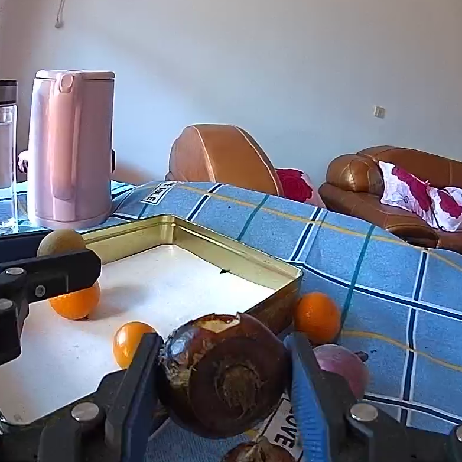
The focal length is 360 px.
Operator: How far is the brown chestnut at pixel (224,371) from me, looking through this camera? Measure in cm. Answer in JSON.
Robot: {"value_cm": 9.9}
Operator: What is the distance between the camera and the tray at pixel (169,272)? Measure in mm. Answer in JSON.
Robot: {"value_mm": 396}
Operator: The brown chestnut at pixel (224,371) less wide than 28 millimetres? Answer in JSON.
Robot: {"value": false}
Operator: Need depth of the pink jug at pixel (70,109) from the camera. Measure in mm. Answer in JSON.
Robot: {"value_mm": 386}
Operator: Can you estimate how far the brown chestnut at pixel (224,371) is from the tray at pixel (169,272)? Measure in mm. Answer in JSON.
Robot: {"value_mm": 302}
